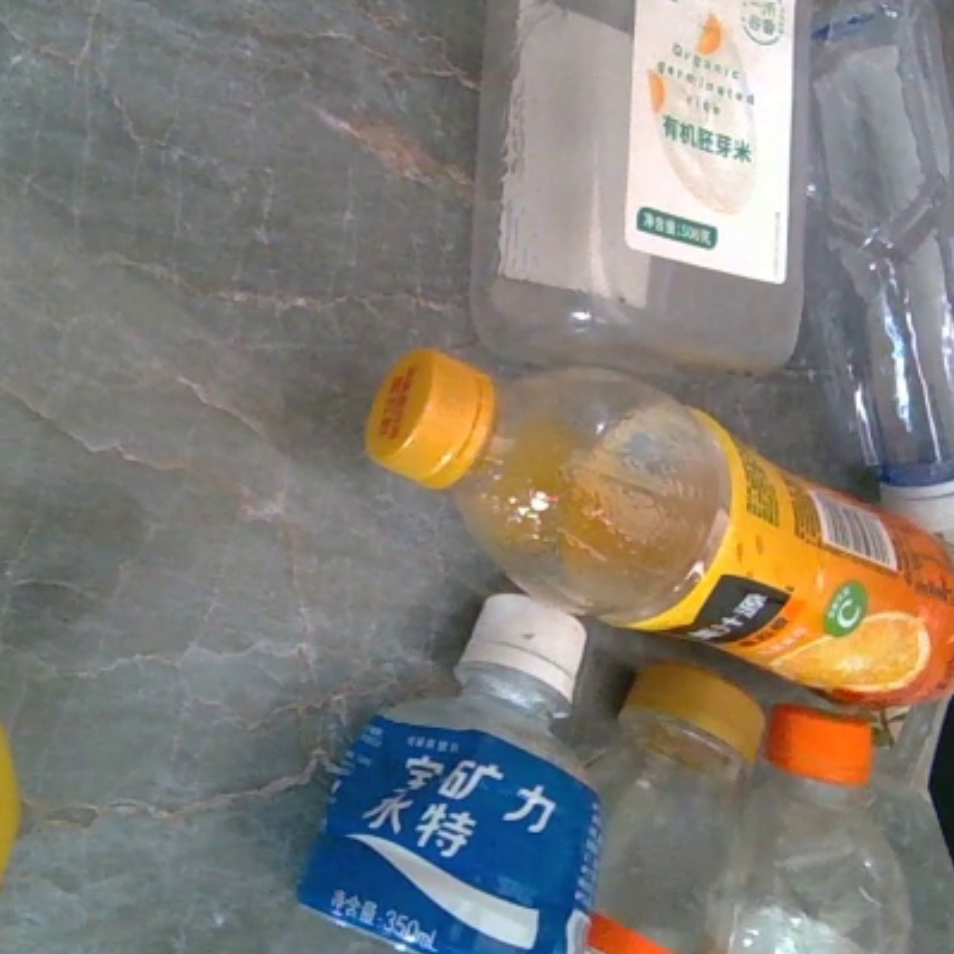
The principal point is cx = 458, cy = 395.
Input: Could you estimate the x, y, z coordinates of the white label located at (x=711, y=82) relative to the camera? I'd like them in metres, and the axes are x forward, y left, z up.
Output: 0.247, -0.067, 0.083
